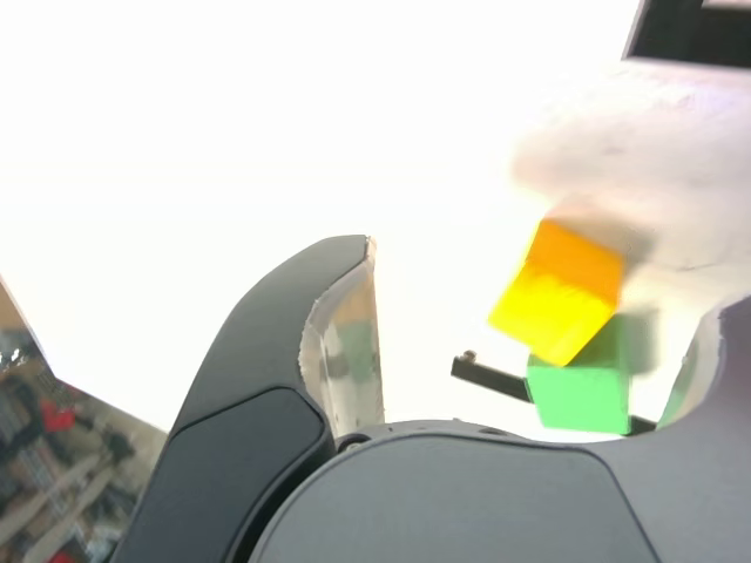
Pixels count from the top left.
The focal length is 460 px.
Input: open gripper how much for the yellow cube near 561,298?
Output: Approximately 3.8 cm
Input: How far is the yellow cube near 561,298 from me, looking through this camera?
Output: Approximately 18.1 cm
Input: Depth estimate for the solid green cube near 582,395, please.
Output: Approximately 20.5 cm
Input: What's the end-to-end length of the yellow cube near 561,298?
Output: Approximately 5.5 cm
